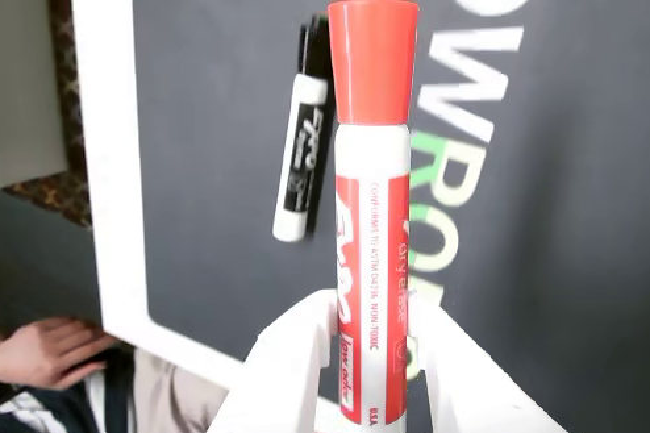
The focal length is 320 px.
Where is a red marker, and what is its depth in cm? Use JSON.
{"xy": [373, 24], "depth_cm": 8.3}
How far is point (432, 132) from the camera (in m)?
0.197
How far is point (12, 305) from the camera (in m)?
1.537
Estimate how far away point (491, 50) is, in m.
0.173
